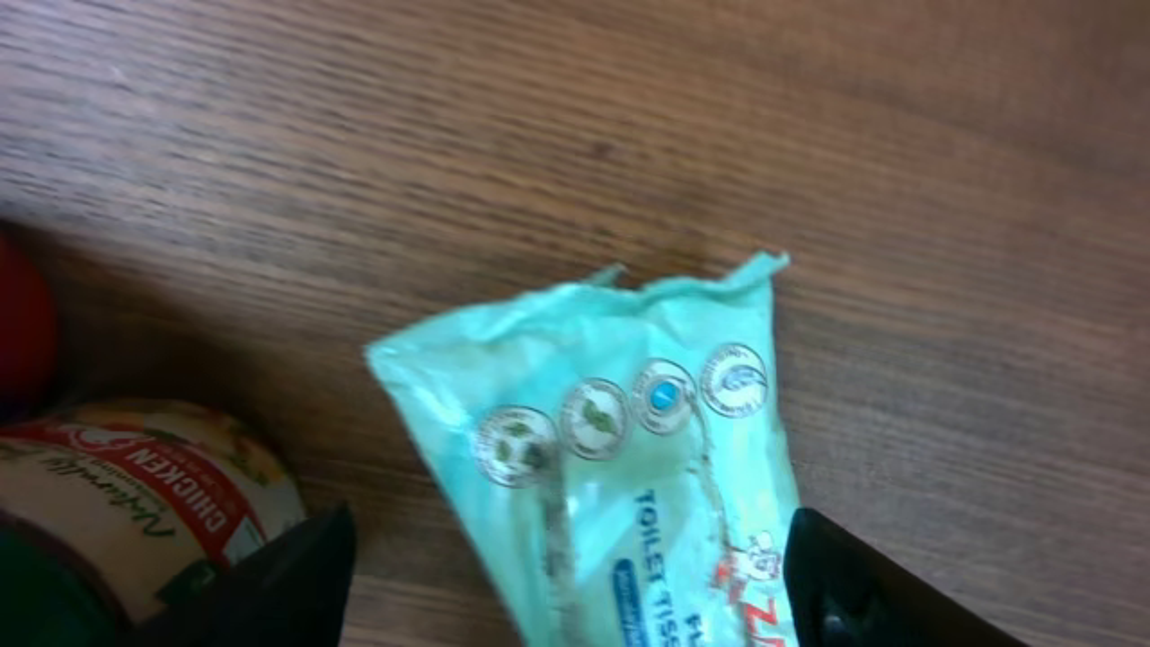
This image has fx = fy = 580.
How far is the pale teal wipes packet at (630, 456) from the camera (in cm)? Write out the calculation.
Real size ≈ 7.1 cm
Endpoints: (430, 466), (785, 449)
Apparent size = √((785 - 430)² + (466 - 449)²) = 355 px
Depth = focal length · real size / apparent size = 580 · 7.1 / 355 = 11.6 cm
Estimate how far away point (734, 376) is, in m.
0.115
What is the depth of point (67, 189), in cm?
12.4
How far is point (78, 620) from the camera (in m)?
0.070
